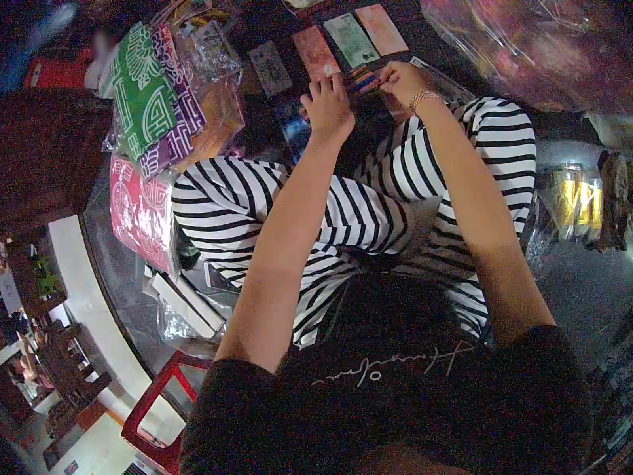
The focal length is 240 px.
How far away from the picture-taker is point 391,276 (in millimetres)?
365

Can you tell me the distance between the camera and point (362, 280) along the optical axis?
37.3 centimetres

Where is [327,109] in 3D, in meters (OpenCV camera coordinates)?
(0.017, -0.208, 0.357)

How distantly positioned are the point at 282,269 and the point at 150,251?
0.522 metres

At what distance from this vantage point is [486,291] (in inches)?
9.04

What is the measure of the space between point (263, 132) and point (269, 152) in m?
0.048

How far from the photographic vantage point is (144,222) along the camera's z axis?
1.762 ft

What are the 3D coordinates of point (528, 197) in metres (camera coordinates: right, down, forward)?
(0.326, -0.066, 0.267)

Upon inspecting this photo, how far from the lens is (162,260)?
582 mm

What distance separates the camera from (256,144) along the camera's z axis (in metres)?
0.465

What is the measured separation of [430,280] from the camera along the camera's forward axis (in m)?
0.342

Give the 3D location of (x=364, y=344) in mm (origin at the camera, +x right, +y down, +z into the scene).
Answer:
(66, 149, 313)

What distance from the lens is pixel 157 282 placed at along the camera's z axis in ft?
2.281

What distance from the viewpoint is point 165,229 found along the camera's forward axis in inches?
20.56
